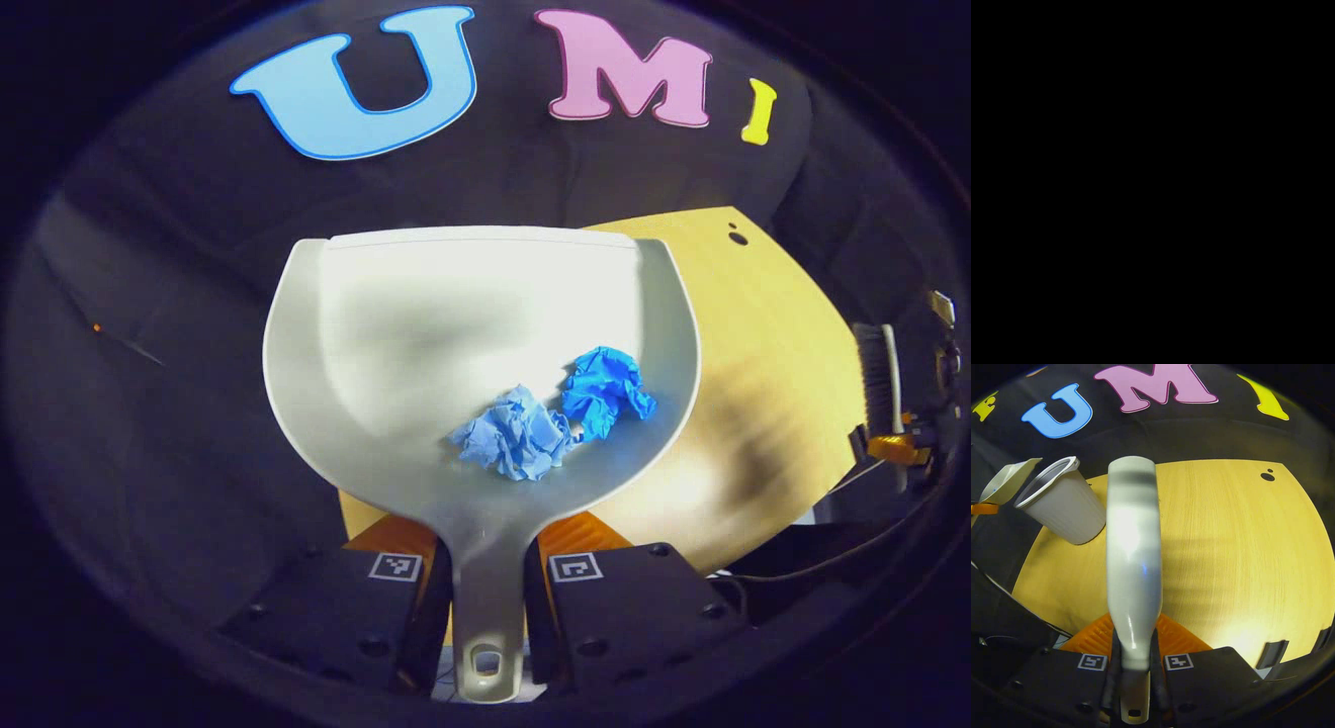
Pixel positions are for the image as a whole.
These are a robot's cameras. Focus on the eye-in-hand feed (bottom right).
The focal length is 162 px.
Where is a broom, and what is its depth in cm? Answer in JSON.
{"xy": [1132, 556], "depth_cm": 9.8}
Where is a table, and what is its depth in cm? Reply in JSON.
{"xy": [1235, 556], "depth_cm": 28.1}
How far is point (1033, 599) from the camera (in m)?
0.445
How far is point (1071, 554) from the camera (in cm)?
47.7
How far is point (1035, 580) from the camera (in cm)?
48.6
